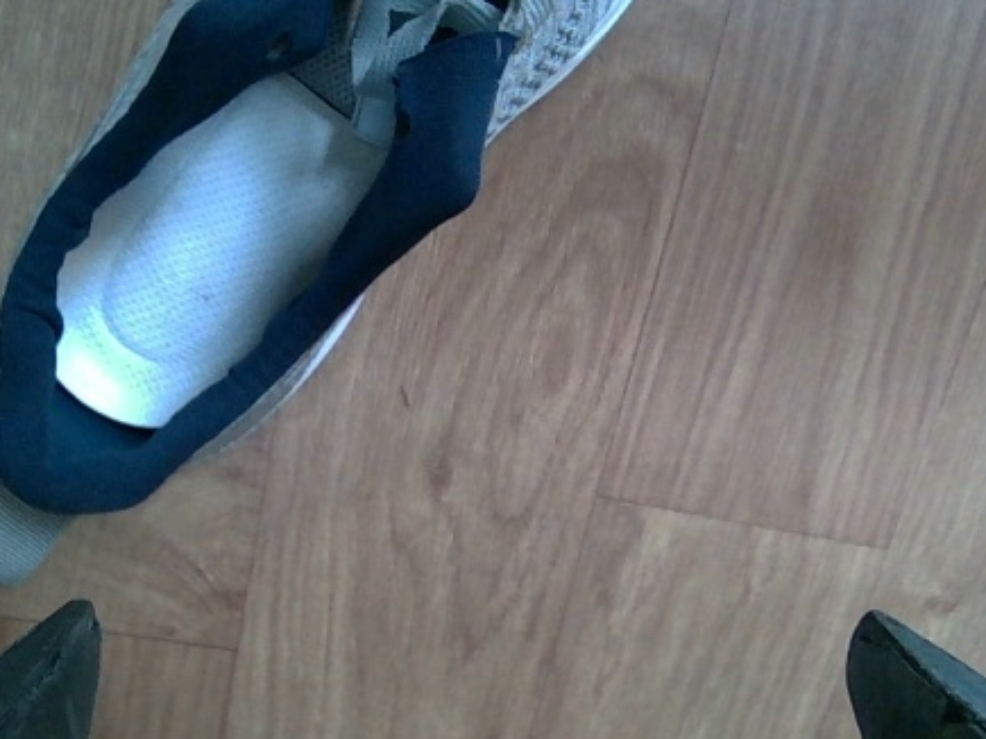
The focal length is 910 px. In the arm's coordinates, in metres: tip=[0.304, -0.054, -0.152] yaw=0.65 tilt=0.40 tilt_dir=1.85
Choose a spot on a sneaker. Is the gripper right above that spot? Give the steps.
Sneaker: pixel (363, 26)
Spot straight below the gripper: (337, 412)
Error right in the picture: about -0.003 m
Error up in the picture: about 0.088 m
Picture right, in the arm's axes = (cos(yaw), sin(yaw)) = (cos(0.65), sin(0.65)) = (0.796, 0.605)
Picture up, in the arm's axes = (-sin(yaw), cos(yaw)) = (-0.605, 0.796)
Move = error right * picture right + error up * picture up = -0.003 * (0.796, 0.605) + 0.088 * (-0.605, 0.796) = (-0.056, 0.068) m
Goal = tip + move = (0.304, -0.054) + (-0.056, 0.068) = (0.248, 0.014) m
Distance to move = sqrt((-0.056)^2 + 0.068^2) = 0.088 m
Lined up (within 0.02 m)? 0.088 >= 0.02, so no
